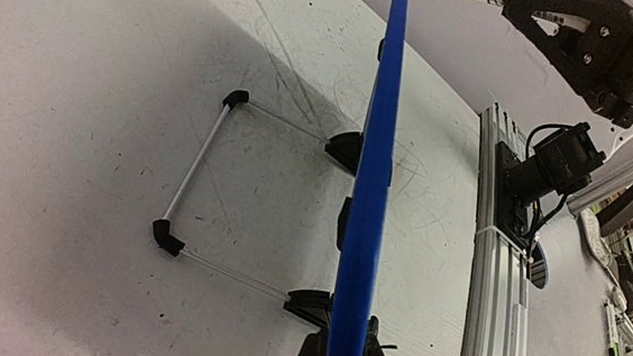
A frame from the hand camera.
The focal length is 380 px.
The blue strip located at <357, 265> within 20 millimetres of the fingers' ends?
no
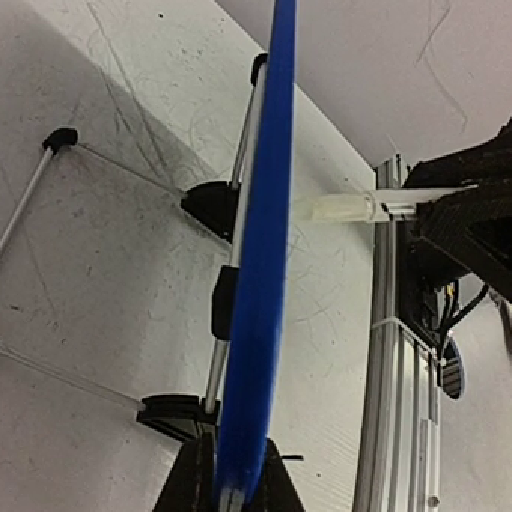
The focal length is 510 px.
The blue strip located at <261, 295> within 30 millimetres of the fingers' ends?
no
